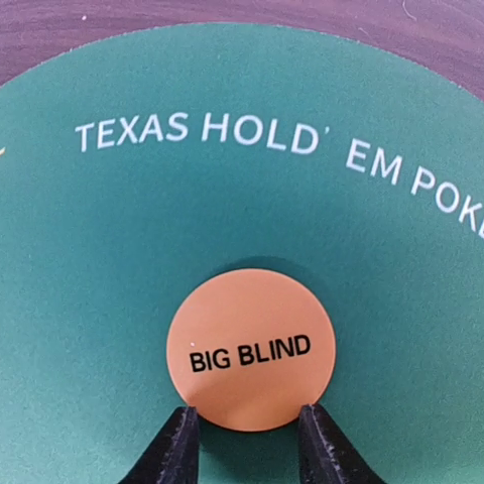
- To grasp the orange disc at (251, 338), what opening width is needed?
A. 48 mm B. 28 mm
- A
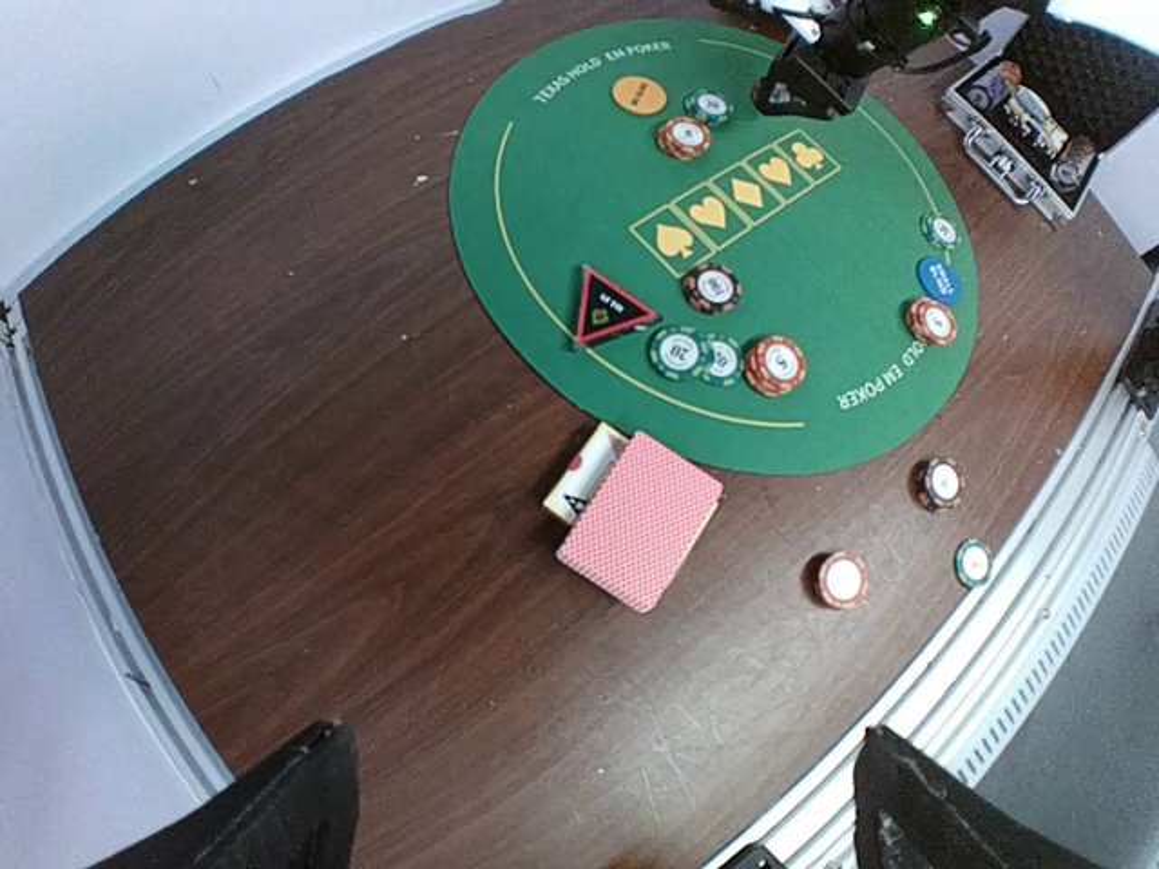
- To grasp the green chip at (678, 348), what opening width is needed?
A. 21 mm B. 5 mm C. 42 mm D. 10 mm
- C
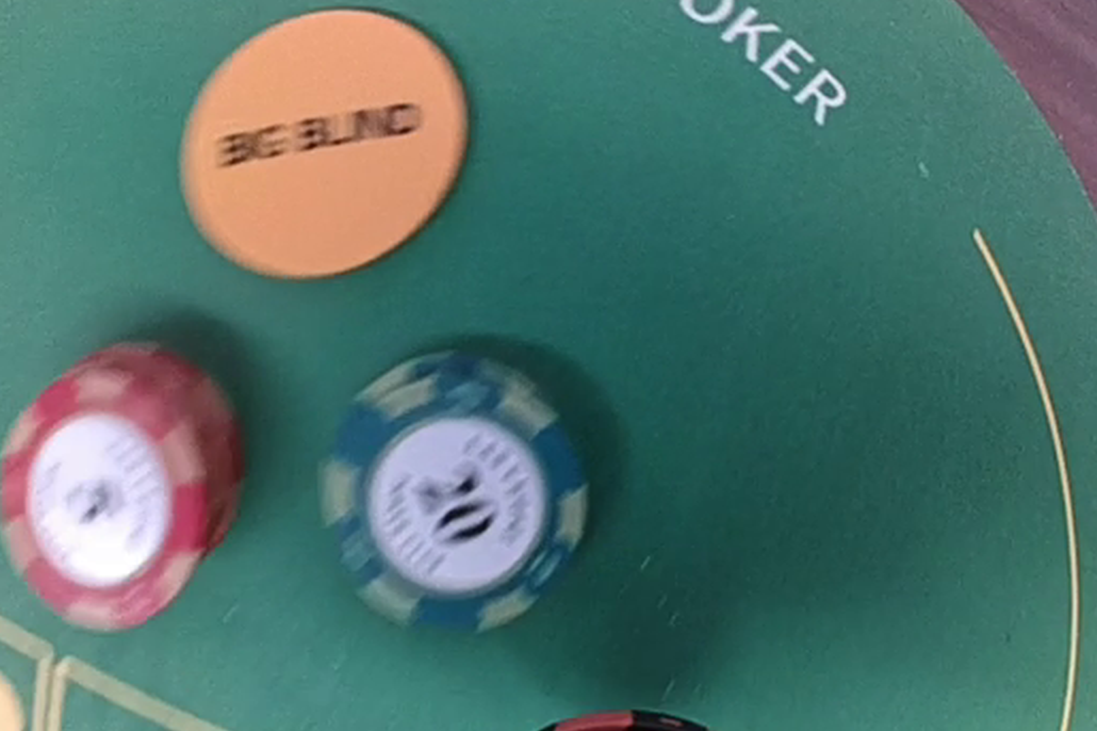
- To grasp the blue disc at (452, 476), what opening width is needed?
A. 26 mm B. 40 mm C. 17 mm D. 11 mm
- B
